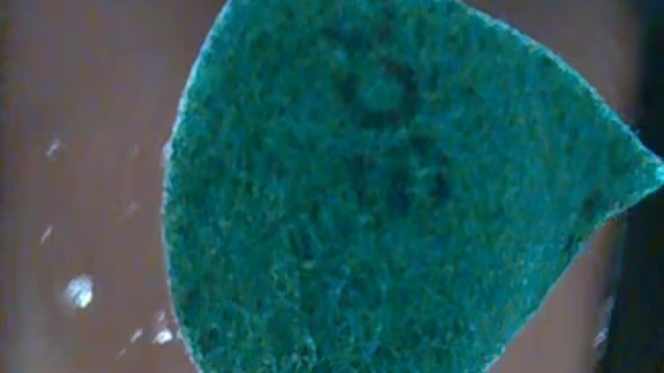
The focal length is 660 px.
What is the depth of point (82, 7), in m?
0.170
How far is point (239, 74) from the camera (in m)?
0.084
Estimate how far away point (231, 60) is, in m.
0.084
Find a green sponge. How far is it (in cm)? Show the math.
Location: (406, 160)
Edges: (174, 132), (501, 351)
Span in the image = sqrt((501 - 174)**2 + (351 - 132)**2) = 394 px
Physical span ~ 5.0 cm
Distance from the camera = focal length * physical span / span in the image = 660 * 5.0 / 394 = 8.4 cm
